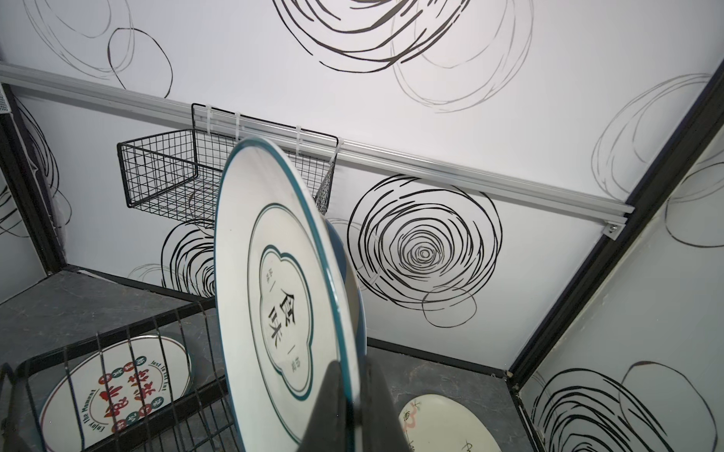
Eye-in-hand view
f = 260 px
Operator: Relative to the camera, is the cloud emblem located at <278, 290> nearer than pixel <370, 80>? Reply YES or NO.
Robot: YES
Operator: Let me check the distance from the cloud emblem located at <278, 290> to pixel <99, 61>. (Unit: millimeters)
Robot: Approximately 606 mm.
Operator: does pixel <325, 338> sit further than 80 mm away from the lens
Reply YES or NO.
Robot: YES
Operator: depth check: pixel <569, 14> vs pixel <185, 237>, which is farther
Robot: Pixel <185, 237> is further.
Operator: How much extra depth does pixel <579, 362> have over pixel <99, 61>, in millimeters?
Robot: I'd say 74 mm.
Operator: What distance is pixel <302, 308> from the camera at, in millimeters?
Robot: Estimated at 145 mm.
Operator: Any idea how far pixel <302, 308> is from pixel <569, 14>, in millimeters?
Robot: roughly 510 mm
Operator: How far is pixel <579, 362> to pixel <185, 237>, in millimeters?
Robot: approx 884 mm
